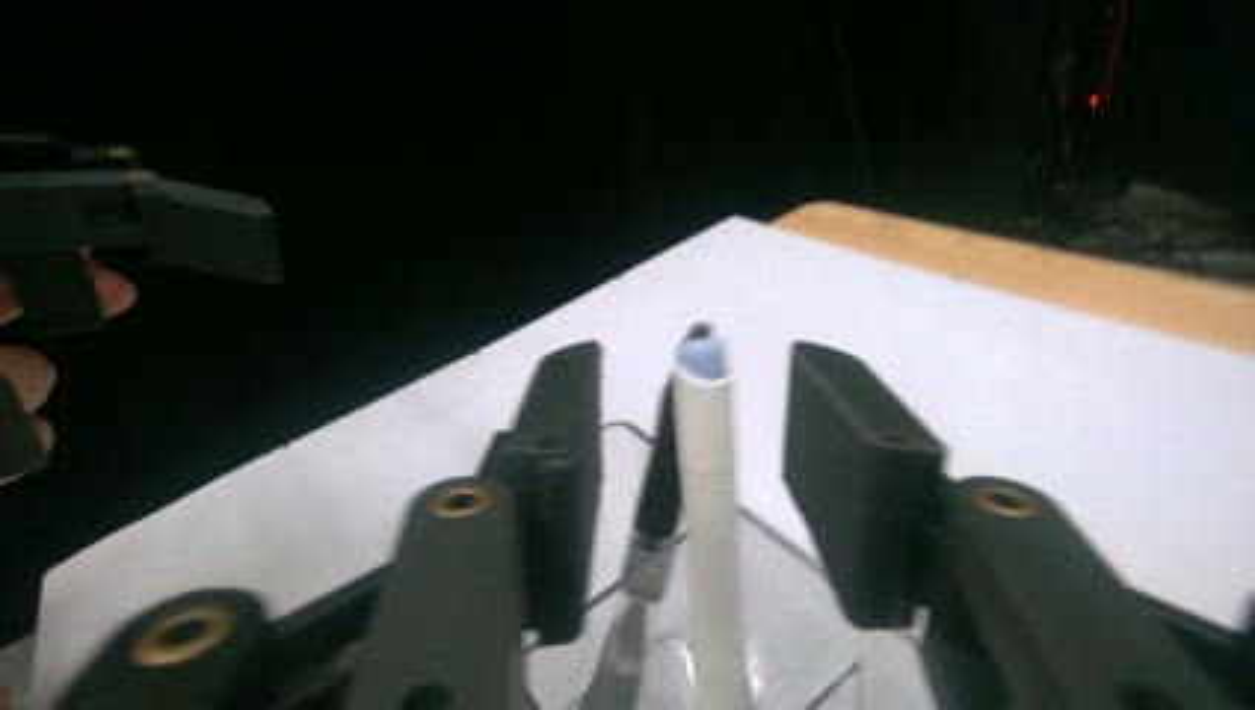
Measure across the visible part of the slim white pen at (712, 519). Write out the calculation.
Physical size ~ 1.0 cm
Edges: (687, 521), (734, 518)
Size in pixels = sqrt((734 - 687)**2 + (521 - 518)**2) = 47 px
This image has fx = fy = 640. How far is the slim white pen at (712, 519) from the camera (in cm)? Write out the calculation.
Depth = focal length * physical size / size in pixels = 640 * 1.0 / 47 = 13.6 cm
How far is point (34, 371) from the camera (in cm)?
20.9
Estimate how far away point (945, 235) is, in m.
0.487
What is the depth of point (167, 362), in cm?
79.9
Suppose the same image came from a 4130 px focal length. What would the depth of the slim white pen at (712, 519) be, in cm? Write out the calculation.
Depth = focal length * physical size / size in pixels = 4130 * 1.0 / 47 = 87.9 cm
